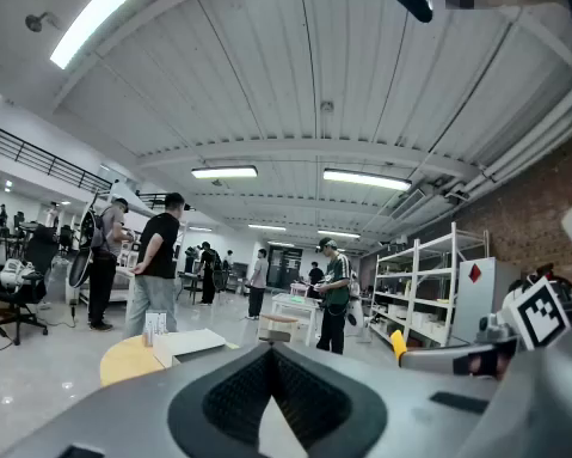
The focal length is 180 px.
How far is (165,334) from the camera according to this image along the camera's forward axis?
1.806 feet

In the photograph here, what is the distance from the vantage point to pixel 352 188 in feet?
11.458

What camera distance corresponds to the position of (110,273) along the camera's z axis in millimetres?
1523

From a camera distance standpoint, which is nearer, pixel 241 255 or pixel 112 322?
pixel 112 322

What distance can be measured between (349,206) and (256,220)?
2656mm

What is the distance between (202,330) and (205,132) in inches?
106.91

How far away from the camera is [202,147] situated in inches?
104.94

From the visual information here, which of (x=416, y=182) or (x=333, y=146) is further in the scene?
(x=416, y=182)

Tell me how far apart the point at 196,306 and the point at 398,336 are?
13.969 feet

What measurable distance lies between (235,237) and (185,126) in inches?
137.73

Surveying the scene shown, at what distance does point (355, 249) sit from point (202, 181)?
4660 mm

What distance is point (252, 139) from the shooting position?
100.19 inches

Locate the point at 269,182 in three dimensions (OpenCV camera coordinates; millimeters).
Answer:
(-341, -988, 3780)

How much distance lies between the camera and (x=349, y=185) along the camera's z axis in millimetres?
3443

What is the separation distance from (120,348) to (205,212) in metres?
4.989

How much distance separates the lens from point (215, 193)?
4.553 meters

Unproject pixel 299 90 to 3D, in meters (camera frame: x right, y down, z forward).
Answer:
(0.167, -1.467, 1.714)

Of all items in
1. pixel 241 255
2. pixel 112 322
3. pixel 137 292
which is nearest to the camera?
pixel 137 292

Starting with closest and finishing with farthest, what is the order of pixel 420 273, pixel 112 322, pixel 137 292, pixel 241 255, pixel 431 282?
pixel 137 292 < pixel 112 322 < pixel 420 273 < pixel 431 282 < pixel 241 255

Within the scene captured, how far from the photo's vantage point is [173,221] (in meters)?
1.520

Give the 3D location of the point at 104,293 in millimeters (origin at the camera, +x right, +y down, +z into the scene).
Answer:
(-2154, 705, 1431)

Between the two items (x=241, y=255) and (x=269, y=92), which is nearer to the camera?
(x=269, y=92)

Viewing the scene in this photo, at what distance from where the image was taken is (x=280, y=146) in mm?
2423
